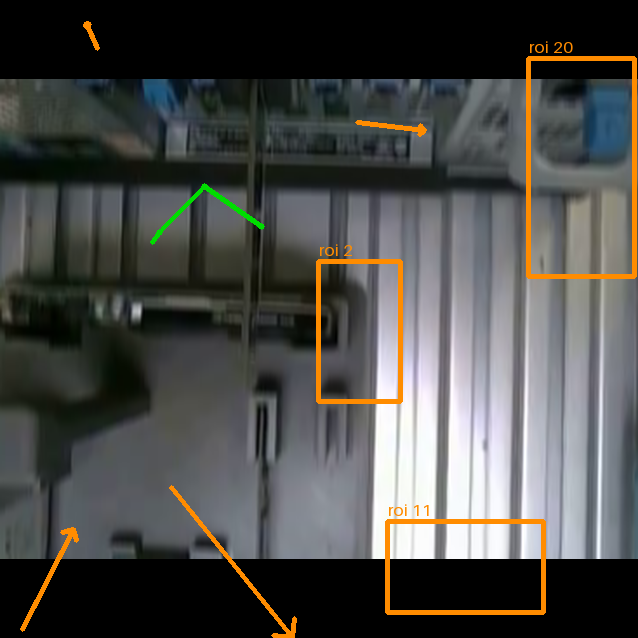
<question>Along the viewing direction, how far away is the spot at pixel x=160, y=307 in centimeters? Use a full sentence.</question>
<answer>The spot at pixel x=160, y=307 appears at a camera distance of 30.3cm.</answer>
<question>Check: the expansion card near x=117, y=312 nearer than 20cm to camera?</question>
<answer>no</answer>
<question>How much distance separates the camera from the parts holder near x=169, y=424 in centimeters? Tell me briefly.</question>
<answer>The depth of the parts holder near x=169, y=424 is 37.7cm.</answer>
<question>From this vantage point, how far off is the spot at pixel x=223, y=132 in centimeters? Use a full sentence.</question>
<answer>The distance between the lens and the spot at pixel x=223, y=132 is 36.5cm.</answer>
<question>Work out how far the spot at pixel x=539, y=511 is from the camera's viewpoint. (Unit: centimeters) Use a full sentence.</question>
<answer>By my estimate, the spot at pixel x=539, y=511 is 37.1cm from the camera.</answer>
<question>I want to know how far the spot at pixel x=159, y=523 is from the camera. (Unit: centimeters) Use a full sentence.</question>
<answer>From where the picture was taken, the spot at pixel x=159, y=523 is about 37.8cm away.</answer>
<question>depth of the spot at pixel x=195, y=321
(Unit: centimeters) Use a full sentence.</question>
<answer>The range from the camera to the spot at pixel x=195, y=321 is 30.3cm.</answer>
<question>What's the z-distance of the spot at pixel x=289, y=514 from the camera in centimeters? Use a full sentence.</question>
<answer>The distance between the lens and the spot at pixel x=289, y=514 is 37.3cm.</answer>
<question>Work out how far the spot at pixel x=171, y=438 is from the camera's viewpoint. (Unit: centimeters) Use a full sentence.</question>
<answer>In camera coordinates, the spot at pixel x=171, y=438 has a depth of 37.7cm.</answer>
